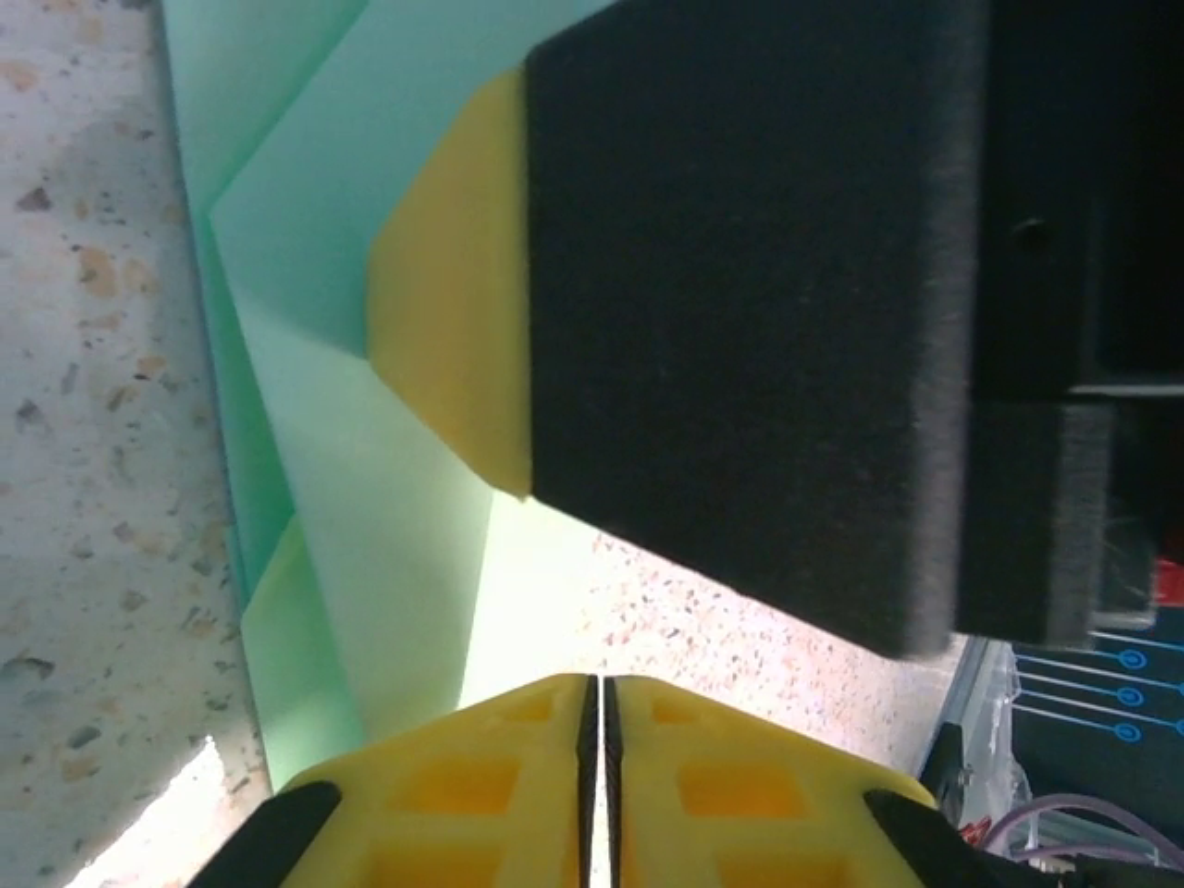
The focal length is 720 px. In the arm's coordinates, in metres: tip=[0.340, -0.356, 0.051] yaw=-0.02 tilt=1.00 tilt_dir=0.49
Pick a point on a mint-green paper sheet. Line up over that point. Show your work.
Mint-green paper sheet: at (409, 581)
Spot straight below the gripper: (409, 647)
Gap right in the picture ≈ 0.001 m
Gap up in the picture ≈ 0.011 m
Picture right, in the arm's axes = (cos(yaw), sin(yaw)) = (cos(-0.02), sin(-0.02)) = (1.000, -0.020)
Picture up, in the arm's axes = (-sin(yaw), cos(yaw)) = (0.020, 1.000)
Move = gap right · picture right + gap up · picture up = 0.001 · (1.000, -0.020) + 0.011 · (0.020, 1.000) = (0.001, 0.011) m
Target = tip + move = (0.340, -0.356) + (0.001, 0.011) = (0.341, -0.345) m
Length of the move = √(0.001² + 0.011²) = 0.011 m
Lined up to begin with (within 0.02 m)? 0.011 < 0.02, so yes
